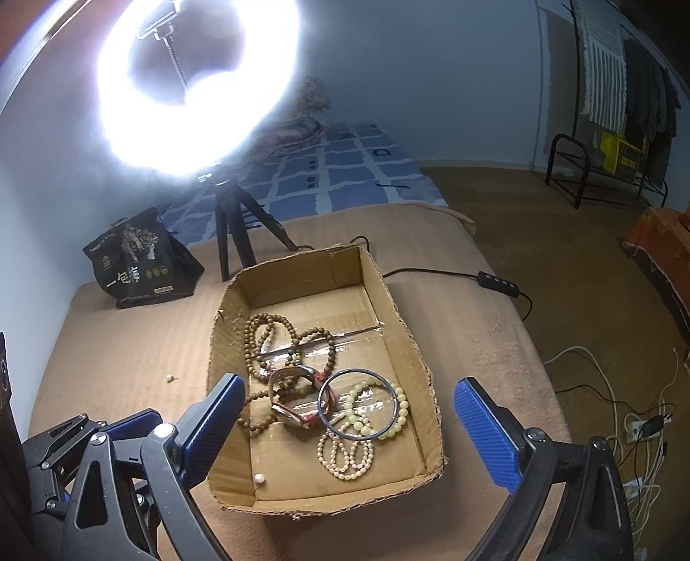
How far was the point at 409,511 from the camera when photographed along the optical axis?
6.56 inches

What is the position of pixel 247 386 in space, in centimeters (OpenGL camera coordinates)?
(-10.8, -9.4, -26.3)

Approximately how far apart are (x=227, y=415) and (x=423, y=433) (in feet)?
0.537

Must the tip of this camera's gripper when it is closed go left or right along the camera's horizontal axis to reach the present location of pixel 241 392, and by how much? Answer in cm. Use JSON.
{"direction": "left", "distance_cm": 4.8}

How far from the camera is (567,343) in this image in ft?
1.890

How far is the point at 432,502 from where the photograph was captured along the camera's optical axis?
0.168 meters

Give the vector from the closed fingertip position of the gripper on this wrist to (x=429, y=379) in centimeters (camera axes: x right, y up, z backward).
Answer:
(6.0, -2.2, -5.6)

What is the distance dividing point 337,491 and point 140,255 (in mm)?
453

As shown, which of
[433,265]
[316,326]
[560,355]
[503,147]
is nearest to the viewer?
[316,326]

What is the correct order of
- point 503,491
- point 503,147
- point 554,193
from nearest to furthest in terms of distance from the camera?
1. point 503,491
2. point 554,193
3. point 503,147

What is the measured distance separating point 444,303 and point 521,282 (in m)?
0.662

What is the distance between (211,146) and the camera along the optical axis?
0.227 m

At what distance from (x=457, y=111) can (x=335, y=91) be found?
29.00 inches

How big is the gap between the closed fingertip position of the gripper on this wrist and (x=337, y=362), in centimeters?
14.8

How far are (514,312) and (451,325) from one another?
0.100 m

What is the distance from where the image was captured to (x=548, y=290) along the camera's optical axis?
72.2 cm

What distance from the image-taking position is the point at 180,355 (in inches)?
12.18

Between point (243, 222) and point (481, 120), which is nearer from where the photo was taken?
point (243, 222)

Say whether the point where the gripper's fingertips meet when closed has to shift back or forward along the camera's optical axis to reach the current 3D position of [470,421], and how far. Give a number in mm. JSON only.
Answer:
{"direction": "back", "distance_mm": 38}

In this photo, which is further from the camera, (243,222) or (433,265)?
(433,265)

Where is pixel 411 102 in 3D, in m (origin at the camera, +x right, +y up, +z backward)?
(0.370, 1.133, -1.187)

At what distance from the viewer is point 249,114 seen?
0.661 ft

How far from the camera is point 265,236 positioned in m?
0.471

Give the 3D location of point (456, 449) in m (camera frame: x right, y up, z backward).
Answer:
(0.099, -0.134, -0.198)

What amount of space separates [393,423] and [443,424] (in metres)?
0.051

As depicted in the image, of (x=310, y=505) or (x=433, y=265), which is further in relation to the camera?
(x=433, y=265)

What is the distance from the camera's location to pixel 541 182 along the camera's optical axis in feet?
4.234
